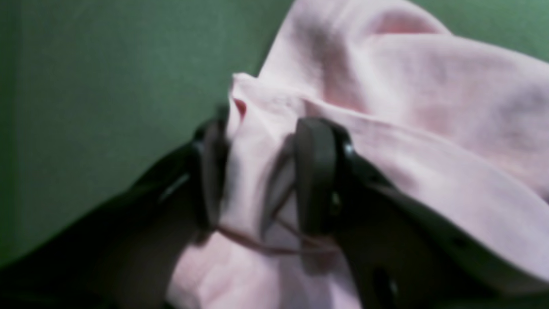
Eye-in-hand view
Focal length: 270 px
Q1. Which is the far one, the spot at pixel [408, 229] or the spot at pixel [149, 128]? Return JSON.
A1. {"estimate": "spot at pixel [149, 128]"}

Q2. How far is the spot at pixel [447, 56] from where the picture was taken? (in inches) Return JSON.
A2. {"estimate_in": 4.9}

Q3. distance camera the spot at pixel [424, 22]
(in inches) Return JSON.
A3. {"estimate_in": 5.1}

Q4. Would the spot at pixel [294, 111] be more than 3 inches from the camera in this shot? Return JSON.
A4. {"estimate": true}

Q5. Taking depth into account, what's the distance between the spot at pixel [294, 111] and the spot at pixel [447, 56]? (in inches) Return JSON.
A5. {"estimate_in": 2.9}

